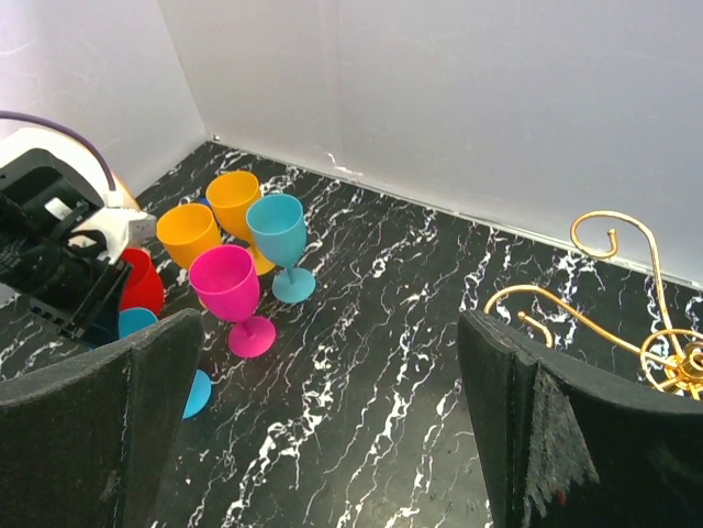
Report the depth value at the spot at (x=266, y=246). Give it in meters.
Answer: 0.609 m
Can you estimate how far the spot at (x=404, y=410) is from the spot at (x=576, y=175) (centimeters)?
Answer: 45.6 cm
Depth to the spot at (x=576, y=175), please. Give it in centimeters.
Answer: 68.5 cm
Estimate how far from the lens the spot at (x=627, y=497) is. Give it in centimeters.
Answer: 6.5 cm
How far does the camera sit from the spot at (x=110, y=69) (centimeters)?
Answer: 81.7 cm
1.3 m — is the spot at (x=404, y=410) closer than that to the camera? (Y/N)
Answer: Y
